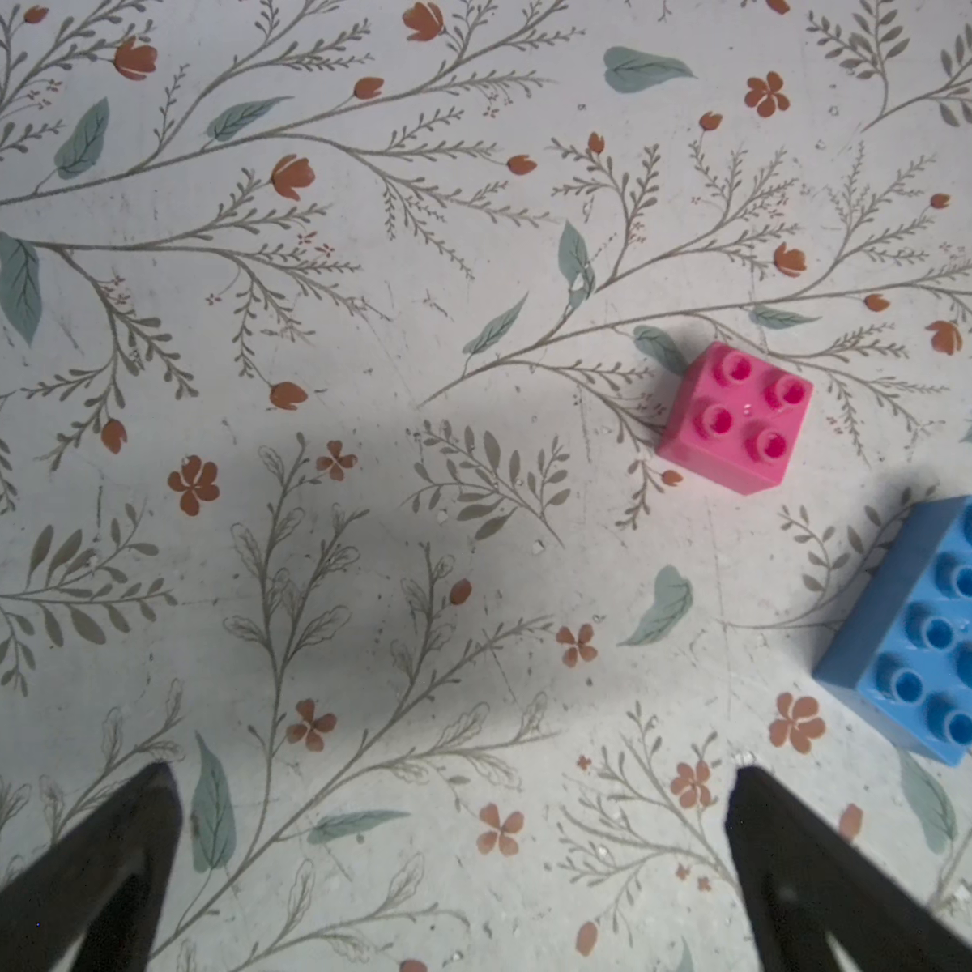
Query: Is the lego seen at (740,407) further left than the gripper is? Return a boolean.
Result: false
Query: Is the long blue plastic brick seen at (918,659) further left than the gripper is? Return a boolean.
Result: false
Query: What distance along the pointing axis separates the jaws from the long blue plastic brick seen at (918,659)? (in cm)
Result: ~5.0 cm
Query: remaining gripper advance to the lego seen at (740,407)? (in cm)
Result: ~8.9 cm
